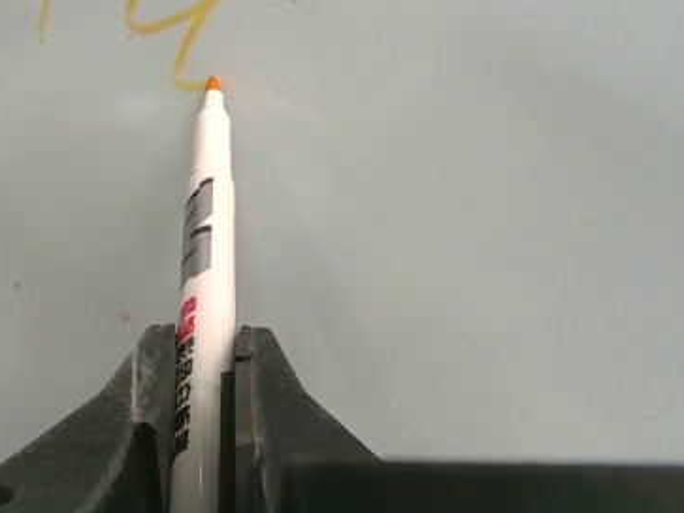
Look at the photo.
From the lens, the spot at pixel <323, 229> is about 0.189 m away.
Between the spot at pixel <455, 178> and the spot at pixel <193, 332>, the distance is 0.069 m.
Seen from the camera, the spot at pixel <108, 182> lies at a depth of 0.205 m.
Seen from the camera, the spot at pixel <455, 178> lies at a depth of 0.175 m.
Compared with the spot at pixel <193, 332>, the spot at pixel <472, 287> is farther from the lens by 0.046 m.
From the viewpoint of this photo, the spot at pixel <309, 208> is 0.189 m away.
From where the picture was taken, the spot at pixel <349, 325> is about 0.195 m away.
